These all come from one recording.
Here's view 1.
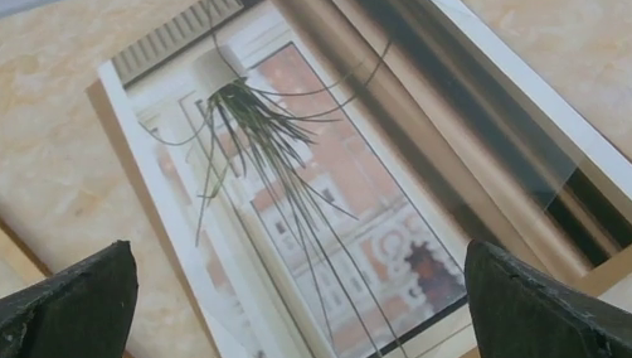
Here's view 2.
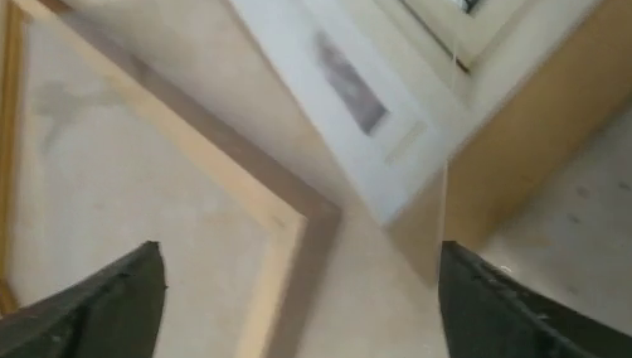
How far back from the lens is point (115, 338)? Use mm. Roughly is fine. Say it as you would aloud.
One hundred eight millimetres.
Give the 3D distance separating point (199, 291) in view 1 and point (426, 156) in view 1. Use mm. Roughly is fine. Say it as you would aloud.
One hundred ninety-three millimetres.
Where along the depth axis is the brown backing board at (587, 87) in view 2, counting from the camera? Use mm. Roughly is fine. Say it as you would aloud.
One hundred thirty-four millimetres.
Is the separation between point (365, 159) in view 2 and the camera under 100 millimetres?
No.
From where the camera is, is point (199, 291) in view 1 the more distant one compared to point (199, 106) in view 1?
No.
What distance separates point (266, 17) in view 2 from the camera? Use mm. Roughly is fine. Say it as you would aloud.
Two hundred twenty-three millimetres.
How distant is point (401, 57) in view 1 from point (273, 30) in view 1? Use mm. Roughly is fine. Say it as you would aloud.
One hundred twenty-one millimetres.
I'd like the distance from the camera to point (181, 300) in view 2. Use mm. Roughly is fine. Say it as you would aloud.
Two hundred ninety-eight millimetres.
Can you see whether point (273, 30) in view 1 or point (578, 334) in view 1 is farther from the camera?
Point (273, 30) in view 1.
